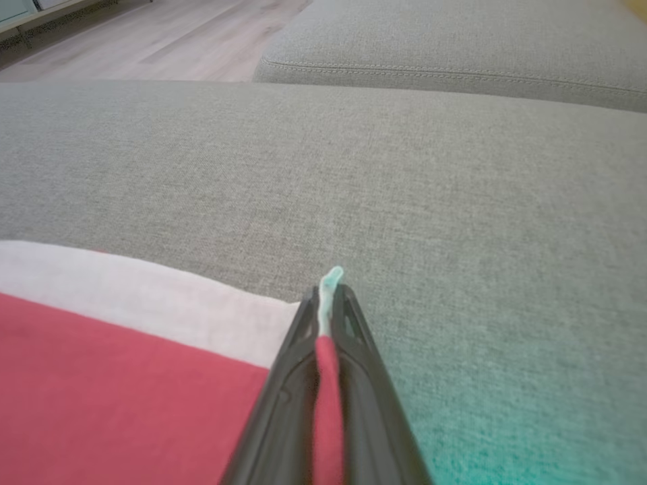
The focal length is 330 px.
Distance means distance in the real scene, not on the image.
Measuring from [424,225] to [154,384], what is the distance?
4.25 inches

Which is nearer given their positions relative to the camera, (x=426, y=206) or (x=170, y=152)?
(x=426, y=206)

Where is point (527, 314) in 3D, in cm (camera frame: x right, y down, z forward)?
(6.5, 2.3, 10.3)

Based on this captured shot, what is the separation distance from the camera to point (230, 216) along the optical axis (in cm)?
14.1

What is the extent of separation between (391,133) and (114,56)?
6.372ft

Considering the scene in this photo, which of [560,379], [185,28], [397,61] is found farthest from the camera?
[185,28]

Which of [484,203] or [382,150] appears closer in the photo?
[484,203]

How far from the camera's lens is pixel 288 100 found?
0.24 meters

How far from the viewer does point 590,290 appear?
0.11 meters

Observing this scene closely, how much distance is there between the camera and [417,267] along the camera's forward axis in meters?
0.12

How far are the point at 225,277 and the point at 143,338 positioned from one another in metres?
0.03

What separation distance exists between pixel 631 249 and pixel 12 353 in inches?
8.60

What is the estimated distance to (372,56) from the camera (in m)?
0.41

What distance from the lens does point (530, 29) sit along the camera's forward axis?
39.7cm

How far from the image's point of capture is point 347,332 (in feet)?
0.26

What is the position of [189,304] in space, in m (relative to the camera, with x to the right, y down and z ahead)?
(-0.045, 0.021, 0.110)

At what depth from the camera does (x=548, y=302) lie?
10.6cm

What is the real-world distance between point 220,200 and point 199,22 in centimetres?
227.9

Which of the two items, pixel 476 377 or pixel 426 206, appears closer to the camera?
pixel 476 377

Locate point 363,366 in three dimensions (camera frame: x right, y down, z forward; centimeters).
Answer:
(0.9, 2.7, 6.9)

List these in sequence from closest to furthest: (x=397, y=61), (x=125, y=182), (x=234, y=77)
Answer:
(x=125, y=182) < (x=397, y=61) < (x=234, y=77)

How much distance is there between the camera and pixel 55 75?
1.49 m

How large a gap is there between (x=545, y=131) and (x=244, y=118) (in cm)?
17.7
